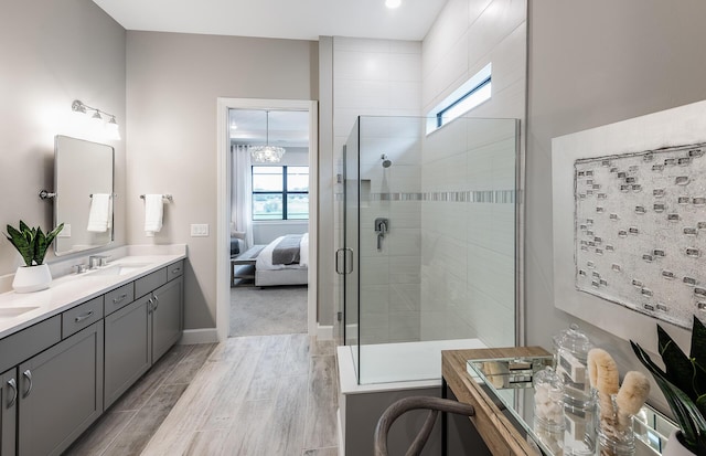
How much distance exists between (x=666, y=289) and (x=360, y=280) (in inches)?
57.9

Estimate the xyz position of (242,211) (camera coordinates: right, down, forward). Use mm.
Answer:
(-2492, -372, 7340)

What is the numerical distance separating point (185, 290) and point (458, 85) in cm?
311

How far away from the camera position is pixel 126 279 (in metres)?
2.26

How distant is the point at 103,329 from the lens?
6.63ft

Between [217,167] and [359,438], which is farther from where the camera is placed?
[217,167]

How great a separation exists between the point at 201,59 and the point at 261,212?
15.8 ft

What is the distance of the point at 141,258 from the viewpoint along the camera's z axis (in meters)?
3.04

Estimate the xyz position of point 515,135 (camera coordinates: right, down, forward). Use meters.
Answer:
(0.84, -0.48, 1.68)

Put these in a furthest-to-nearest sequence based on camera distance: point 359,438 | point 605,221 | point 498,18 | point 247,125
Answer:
point 247,125
point 498,18
point 359,438
point 605,221

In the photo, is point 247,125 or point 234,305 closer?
point 234,305

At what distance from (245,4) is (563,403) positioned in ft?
10.8

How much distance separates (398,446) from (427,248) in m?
1.25

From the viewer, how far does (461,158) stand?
84.1 inches

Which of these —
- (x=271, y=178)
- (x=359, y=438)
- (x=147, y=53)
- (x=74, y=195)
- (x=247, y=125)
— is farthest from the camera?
(x=271, y=178)

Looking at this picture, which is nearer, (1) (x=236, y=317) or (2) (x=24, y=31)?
(2) (x=24, y=31)

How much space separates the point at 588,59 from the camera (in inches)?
48.1

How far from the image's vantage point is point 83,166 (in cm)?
259

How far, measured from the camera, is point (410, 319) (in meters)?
2.33

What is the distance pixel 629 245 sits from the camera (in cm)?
104

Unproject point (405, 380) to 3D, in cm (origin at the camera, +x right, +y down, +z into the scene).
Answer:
(27, 78, 166)

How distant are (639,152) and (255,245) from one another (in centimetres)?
726

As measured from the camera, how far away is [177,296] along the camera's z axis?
3115mm
